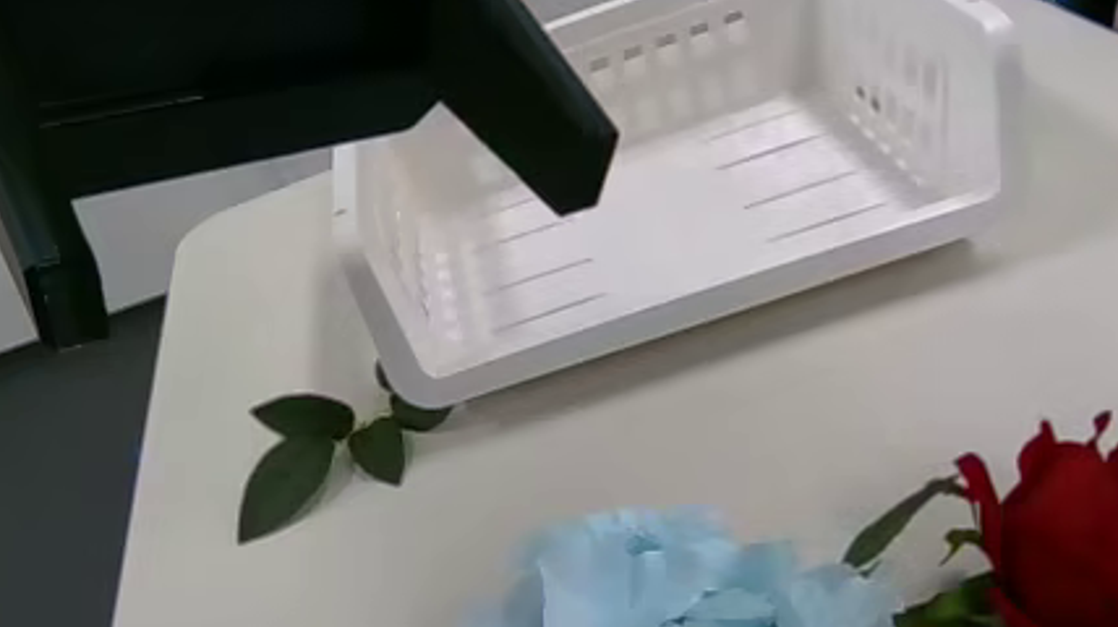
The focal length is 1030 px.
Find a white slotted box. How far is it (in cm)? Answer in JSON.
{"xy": [829, 97], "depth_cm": 72.5}
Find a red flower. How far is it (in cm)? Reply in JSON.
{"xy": [1082, 557], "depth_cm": 35.0}
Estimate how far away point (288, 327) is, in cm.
72.7
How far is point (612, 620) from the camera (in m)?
0.29
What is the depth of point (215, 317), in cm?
77.3
